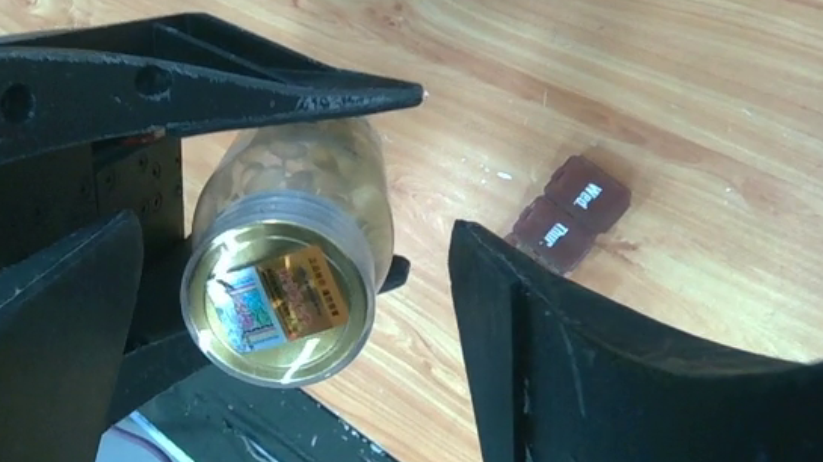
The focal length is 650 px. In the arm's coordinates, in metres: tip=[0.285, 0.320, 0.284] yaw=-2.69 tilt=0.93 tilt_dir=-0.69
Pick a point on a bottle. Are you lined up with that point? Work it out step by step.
Bottle: pixel (290, 224)
Going straight down, the gripper lands at: (292, 227)
Offset right in the image ≈ 0.013 m
Offset up in the image ≈ 0.005 m
Image right, in the arm's axes = (cos(yaw), sin(yaw)) = (cos(-2.69), sin(-2.69)) = (-0.900, -0.436)
Image up, in the arm's axes = (-sin(yaw), cos(yaw)) = (0.436, -0.900)
Move = offset right × image right + offset up × image up = 0.013 × (-0.900, -0.436) + 0.005 × (0.436, -0.900) = (-0.010, -0.010) m
New position = tip + move = (0.285, 0.320) + (-0.010, -0.010) = (0.275, 0.310) m
Distance to move = √((-0.010)² + (-0.010)²) = 0.014 m
Lined up (within 0.02 m)? 0.014 < 0.02, so yes
